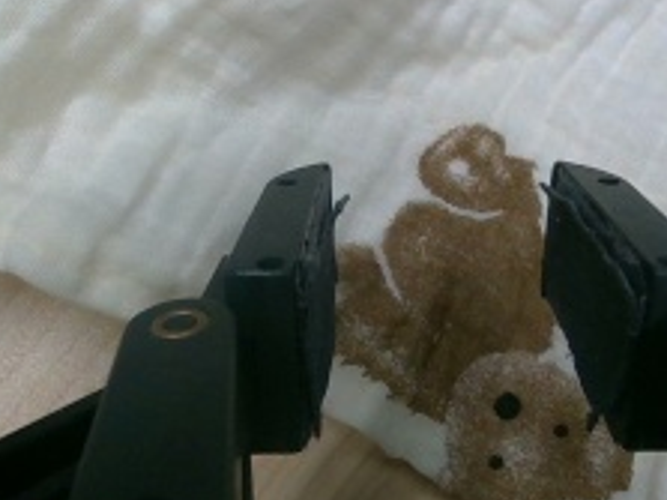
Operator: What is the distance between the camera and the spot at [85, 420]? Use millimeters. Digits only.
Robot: 70
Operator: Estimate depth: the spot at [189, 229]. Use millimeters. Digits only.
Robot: 124
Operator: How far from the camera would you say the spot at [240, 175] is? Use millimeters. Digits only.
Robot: 129
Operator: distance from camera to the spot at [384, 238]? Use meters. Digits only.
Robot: 0.126
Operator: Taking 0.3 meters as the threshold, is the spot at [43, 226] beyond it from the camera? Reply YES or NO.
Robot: NO
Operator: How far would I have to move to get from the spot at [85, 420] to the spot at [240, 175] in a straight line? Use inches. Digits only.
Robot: 2.7
